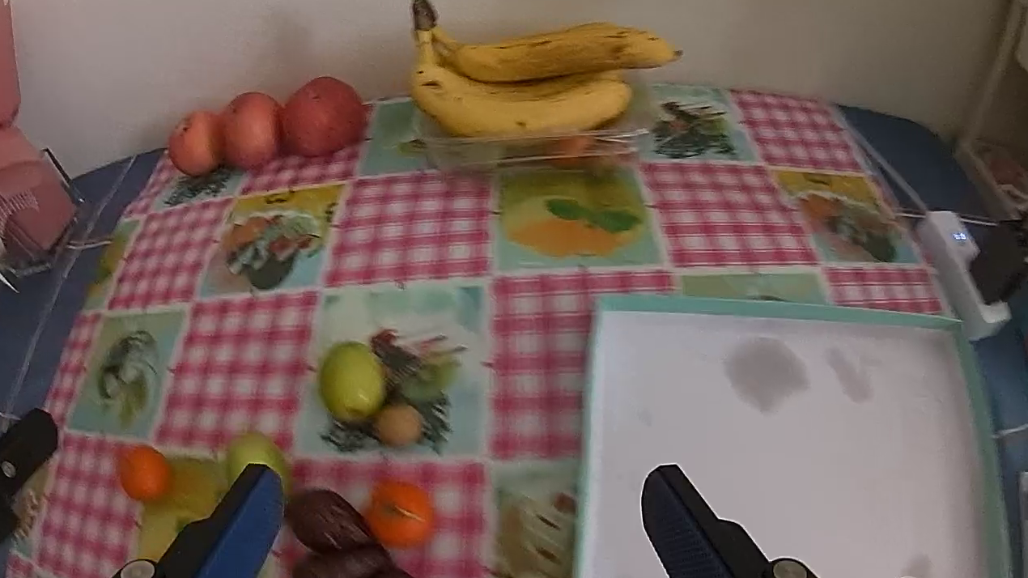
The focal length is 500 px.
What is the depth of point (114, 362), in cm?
36.0
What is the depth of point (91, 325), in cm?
38.9
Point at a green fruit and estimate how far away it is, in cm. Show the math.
Pixel: (350, 380)
Edge pixels: (352, 342), (352, 422)
Size in pixels = 422 − 342 = 80 px
True size ≈ 4.7 cm
Depth = focal length × true size ÷ size in pixels = 500 × 4.7 ÷ 80 = 29.4 cm
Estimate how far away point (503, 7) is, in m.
0.394
